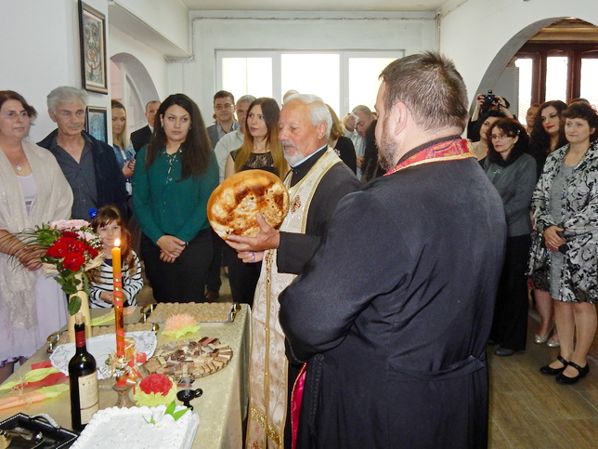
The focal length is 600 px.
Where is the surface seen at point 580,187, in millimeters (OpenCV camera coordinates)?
(1672, -220, 3516)

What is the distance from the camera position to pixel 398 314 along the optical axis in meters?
1.31

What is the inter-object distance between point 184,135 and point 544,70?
8.49m

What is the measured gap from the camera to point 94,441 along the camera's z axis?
4.38 ft

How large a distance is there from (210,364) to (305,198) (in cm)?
82

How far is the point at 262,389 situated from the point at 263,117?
192cm

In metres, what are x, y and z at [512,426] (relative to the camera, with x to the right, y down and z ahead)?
(1.15, 1.09, 3.20)

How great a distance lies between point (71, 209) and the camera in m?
3.23

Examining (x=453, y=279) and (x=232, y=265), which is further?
(x=232, y=265)

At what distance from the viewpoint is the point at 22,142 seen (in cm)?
310

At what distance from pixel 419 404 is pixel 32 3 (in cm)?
329

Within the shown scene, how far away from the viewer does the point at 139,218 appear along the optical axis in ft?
11.1

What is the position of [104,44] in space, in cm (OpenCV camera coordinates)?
(-138, -128, 426)

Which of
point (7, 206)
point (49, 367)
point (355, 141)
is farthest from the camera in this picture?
point (355, 141)

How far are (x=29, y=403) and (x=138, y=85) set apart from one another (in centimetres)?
715

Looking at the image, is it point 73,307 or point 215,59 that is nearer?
point 73,307

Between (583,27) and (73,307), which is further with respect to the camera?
(583,27)

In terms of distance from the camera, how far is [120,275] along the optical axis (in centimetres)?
153

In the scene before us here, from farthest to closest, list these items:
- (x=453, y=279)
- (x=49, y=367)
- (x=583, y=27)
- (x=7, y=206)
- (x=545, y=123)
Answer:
(x=583, y=27) → (x=545, y=123) → (x=7, y=206) → (x=49, y=367) → (x=453, y=279)

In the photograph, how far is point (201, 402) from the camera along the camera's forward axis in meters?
1.64

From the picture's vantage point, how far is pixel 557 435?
308 cm

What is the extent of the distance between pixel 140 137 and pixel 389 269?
4.65 m

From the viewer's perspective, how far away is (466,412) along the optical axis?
144cm
